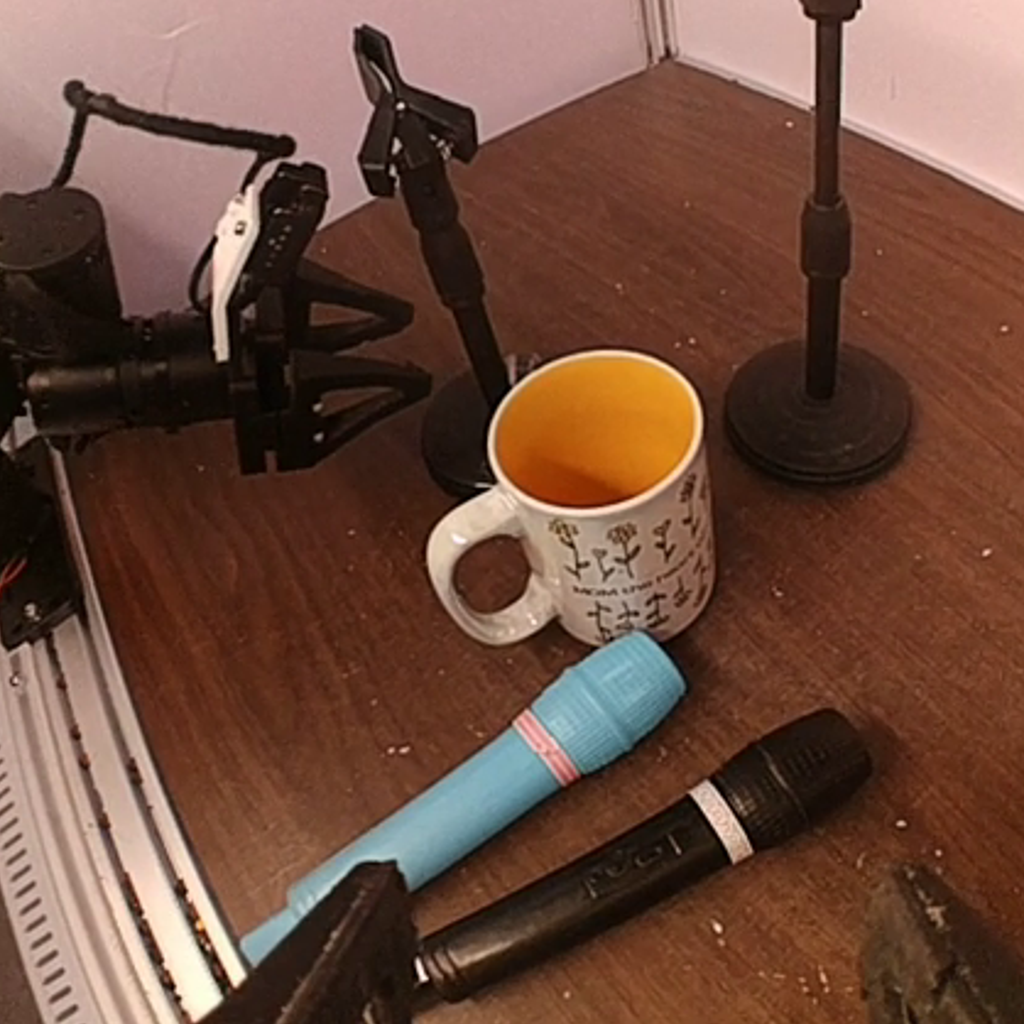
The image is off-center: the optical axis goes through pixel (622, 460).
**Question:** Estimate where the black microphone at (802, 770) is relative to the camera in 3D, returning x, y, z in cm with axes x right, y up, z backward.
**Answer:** (7.1, -12.3, -30.9)

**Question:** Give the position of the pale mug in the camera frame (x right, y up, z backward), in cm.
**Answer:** (-1.2, 1.1, -38.0)

